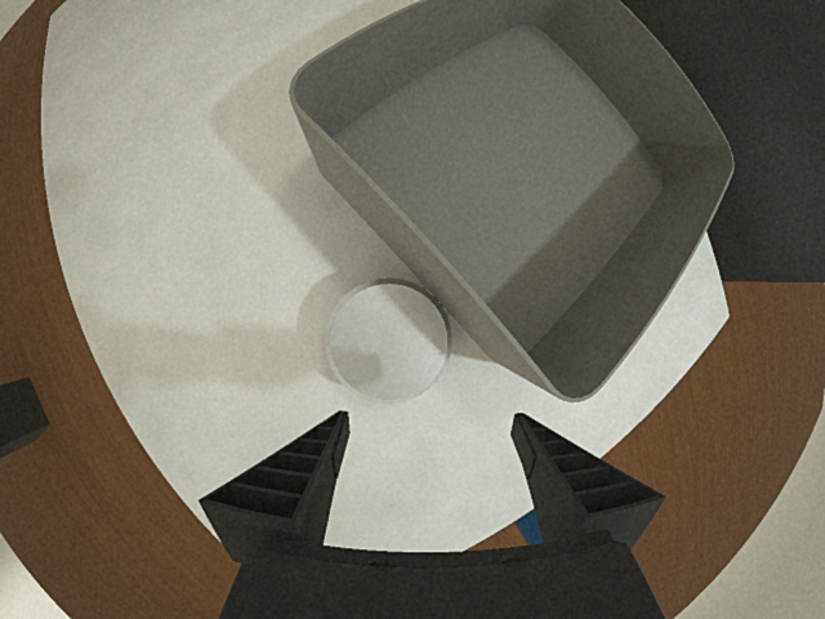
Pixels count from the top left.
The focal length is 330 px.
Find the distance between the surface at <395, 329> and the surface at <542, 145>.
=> 0.206 metres
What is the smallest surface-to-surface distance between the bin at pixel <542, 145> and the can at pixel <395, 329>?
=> 0.004 metres
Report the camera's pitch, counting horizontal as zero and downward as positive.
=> 82°
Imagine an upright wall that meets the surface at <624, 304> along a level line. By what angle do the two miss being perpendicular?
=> 90°
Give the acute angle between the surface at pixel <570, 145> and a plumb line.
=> 90°
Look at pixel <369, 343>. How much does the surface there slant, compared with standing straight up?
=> 90°
